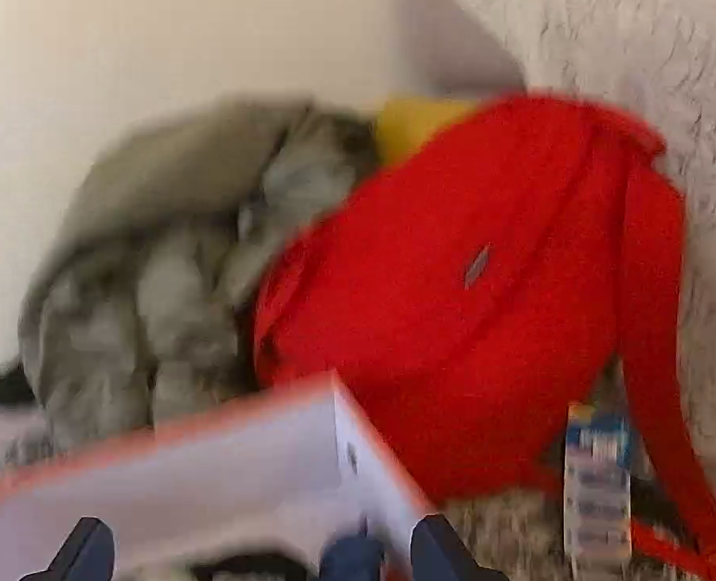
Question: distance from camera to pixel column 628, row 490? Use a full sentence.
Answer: From where the picture was taken, pixel column 628, row 490 is about 380 mm away.

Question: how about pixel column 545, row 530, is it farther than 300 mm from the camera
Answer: yes

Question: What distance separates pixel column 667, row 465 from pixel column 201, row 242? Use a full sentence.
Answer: The actual distance between pixel column 667, row 465 and pixel column 201, row 242 is close to 518 mm.

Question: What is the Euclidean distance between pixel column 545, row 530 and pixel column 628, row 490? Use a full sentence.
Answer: From pixel column 545, row 530 to pixel column 628, row 490 it is 90 mm.

